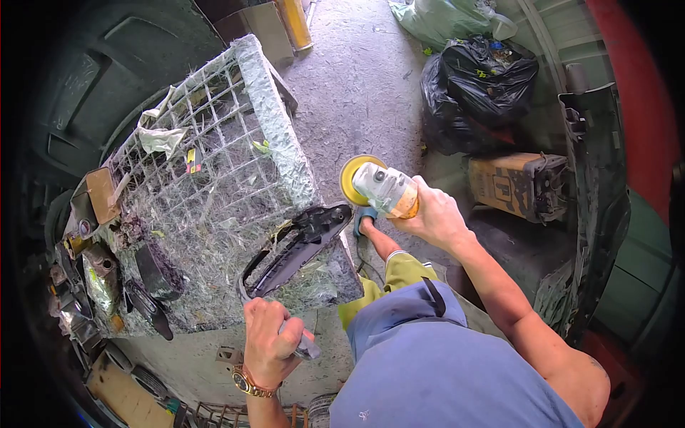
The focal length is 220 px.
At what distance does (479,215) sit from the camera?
1342mm

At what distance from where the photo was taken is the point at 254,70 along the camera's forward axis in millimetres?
316

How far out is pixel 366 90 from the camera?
113.0cm

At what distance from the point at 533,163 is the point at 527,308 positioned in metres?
0.830

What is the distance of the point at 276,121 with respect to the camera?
349 millimetres

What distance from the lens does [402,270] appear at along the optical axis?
706 mm

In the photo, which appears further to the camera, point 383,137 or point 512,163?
point 383,137

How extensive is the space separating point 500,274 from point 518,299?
6.3 centimetres

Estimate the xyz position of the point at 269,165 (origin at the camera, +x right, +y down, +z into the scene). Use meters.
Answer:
(-0.154, -0.086, 0.377)

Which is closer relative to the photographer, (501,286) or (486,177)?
(501,286)

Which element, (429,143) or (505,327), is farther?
(429,143)

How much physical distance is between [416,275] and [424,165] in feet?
2.814

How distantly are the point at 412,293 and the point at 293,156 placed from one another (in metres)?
0.452

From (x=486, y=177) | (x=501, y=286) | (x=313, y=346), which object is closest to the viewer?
(x=313, y=346)

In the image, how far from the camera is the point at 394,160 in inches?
49.81

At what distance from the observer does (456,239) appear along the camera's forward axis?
11.82 inches

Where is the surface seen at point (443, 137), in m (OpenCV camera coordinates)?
(0.527, -0.439, 1.151)

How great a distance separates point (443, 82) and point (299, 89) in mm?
781

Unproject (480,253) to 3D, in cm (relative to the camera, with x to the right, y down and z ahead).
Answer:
(19.6, 6.2, 29.2)

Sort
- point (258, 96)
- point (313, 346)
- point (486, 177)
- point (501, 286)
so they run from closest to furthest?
1. point (313, 346)
2. point (501, 286)
3. point (258, 96)
4. point (486, 177)

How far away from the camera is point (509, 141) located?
985 mm

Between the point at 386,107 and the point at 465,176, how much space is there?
69.4cm

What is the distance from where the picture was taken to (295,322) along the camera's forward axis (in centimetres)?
19.7
